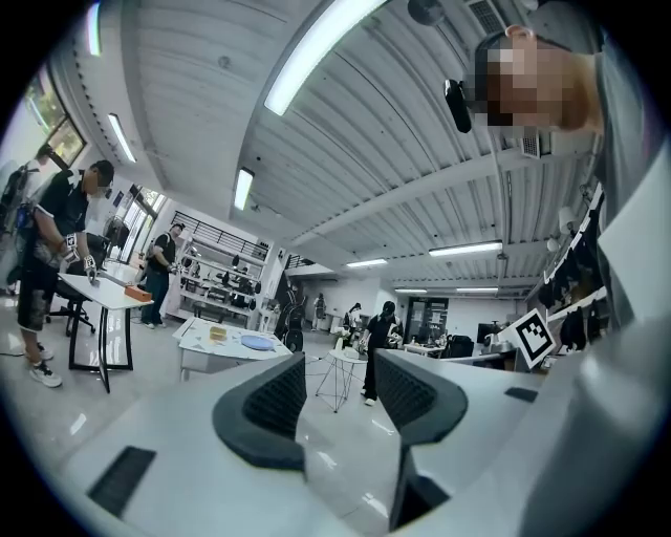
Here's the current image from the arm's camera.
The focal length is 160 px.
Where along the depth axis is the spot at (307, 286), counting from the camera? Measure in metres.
That's 5.963 metres.
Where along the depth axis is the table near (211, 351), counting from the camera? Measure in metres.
That's 0.664 metres.
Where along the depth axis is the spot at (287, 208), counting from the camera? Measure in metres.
That's 3.068 metres.
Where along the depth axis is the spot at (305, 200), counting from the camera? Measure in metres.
That's 2.713 metres.
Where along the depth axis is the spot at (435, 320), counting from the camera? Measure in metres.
That's 4.652 metres.
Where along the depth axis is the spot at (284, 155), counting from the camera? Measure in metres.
That's 1.797 metres.
